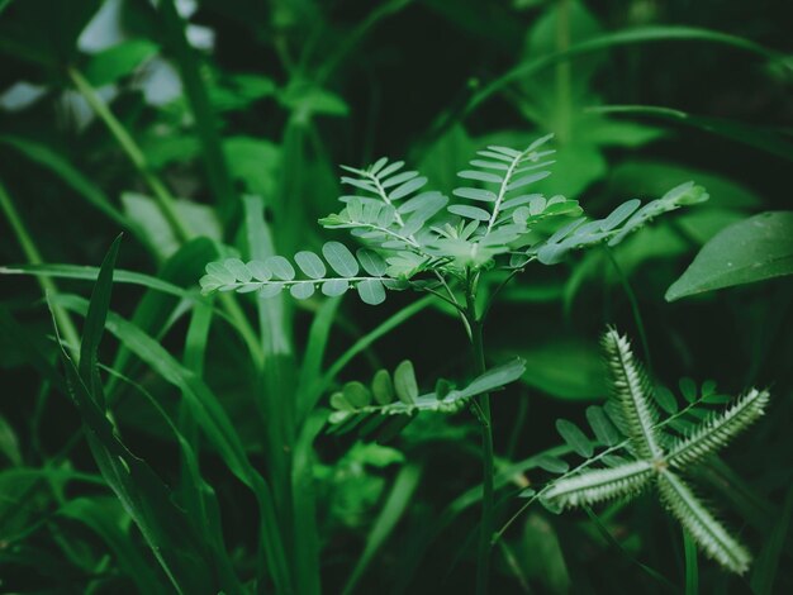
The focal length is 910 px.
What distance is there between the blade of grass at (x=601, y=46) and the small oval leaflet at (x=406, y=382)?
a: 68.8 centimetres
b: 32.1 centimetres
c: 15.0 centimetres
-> c
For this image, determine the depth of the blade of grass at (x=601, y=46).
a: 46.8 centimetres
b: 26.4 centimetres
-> b
